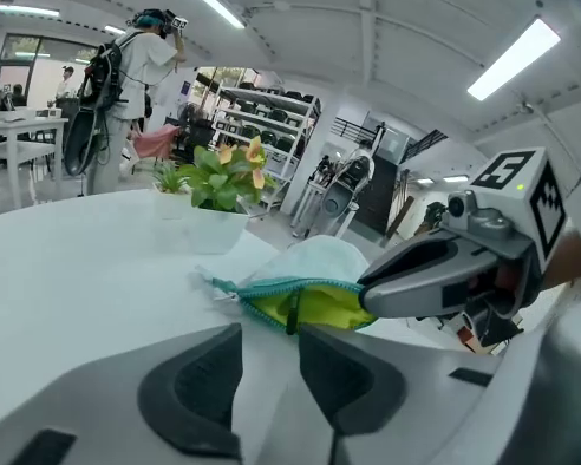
[request] does the point at (247, 169) exceed 30 cm in distance from the camera
Options: Yes | No
[reply] No
[request] depth from camera for the point at (398, 96)
Options: 639.9 cm | 394.1 cm | 242.7 cm | 1039.0 cm
[reply] 242.7 cm
[request] Is it more than 34 cm from the camera to the point at (169, 190)?
Options: No | Yes
[reply] No
[request] How far off is the point at (281, 227) from whoever took this picture?
Options: 272.5 cm | 547.5 cm
[reply] 272.5 cm
[request] How far is the point at (398, 96) to the point at (281, 227)?
Options: 163.1 cm | 302.7 cm
[reply] 302.7 cm
[request] How far is the point at (306, 135) from me, looking through this camera?
Options: 541.3 cm | 288.7 cm
[reply] 288.7 cm
[request] what depth is the point at (198, 295) at
Options: 7.9 cm | 15.9 cm | 3.9 cm
[reply] 15.9 cm
